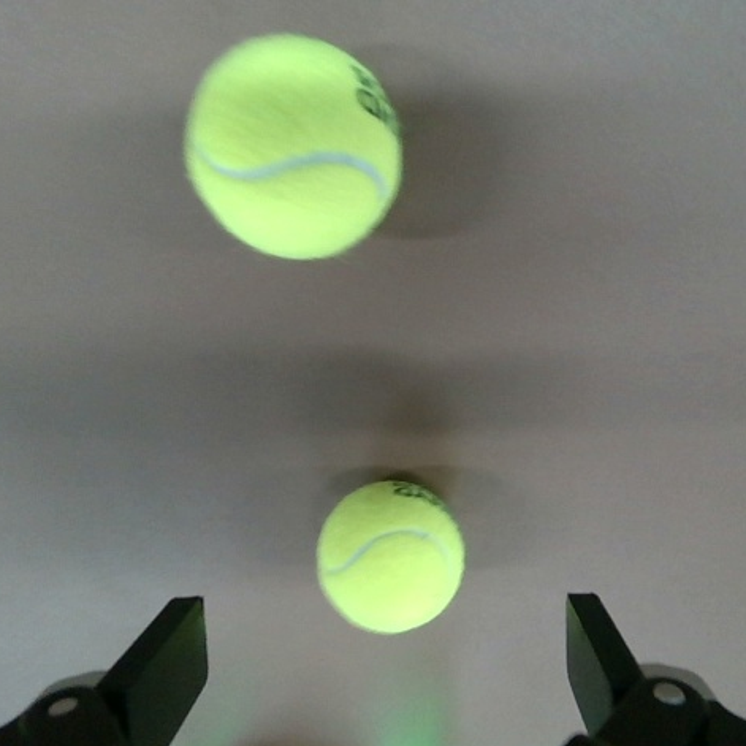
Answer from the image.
How far do I need to slide sideways to line up with the tennis ball seen at (x=290, y=141)? Report lengths in centimeters.
Answer:
About 2.8 centimeters to the left.
How far is the tennis ball seen at (x=290, y=141) in front of your fingers, counting only the direction they point? Report lengths in centimeters.
Answer:
Something like 2.5 centimeters.
